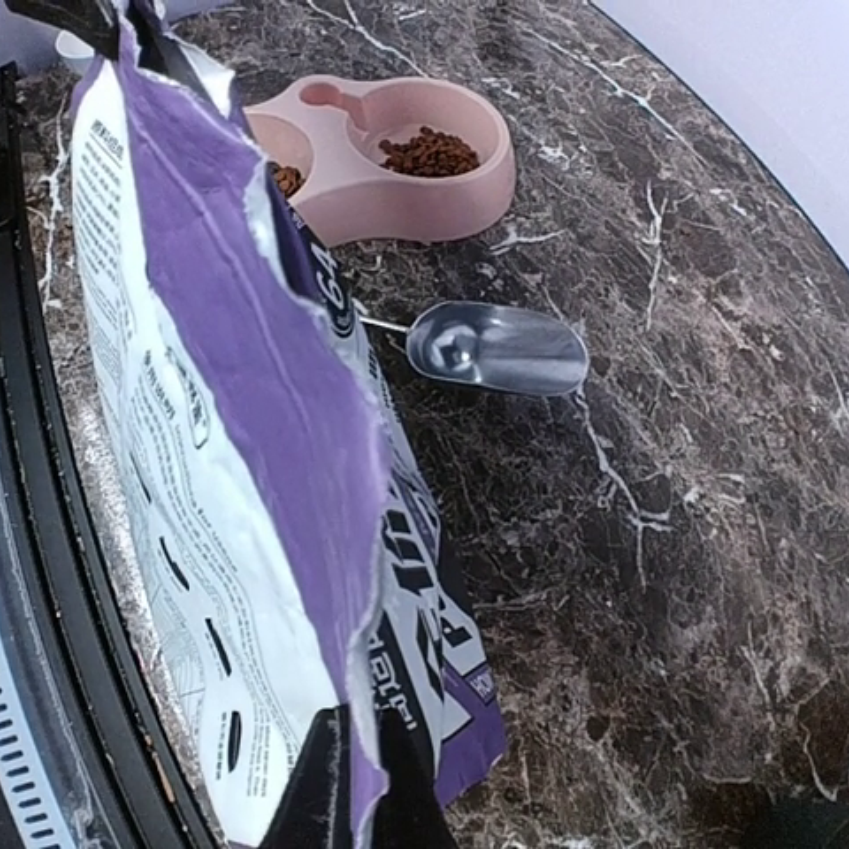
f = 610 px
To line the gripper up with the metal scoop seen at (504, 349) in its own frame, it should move 9 cm right and 3 cm down.
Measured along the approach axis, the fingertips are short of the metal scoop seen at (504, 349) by 28 cm.
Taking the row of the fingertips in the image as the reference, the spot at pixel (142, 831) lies below it.
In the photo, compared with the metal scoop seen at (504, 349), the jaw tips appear lower.
